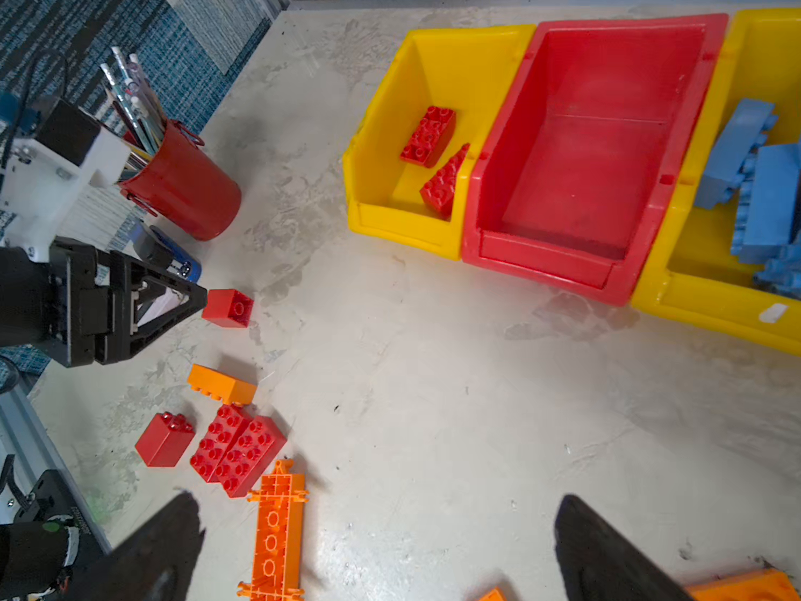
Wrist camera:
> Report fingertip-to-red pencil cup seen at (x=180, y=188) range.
~44.2 cm
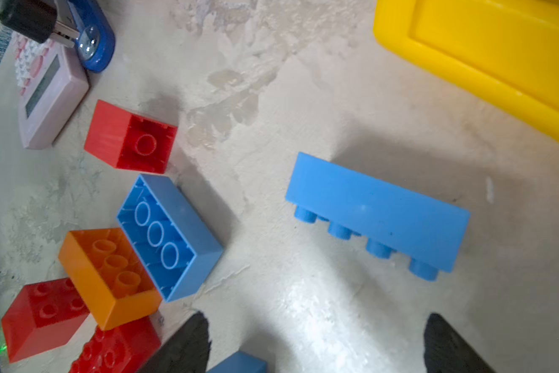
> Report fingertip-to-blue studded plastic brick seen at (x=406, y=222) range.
~4.6 cm
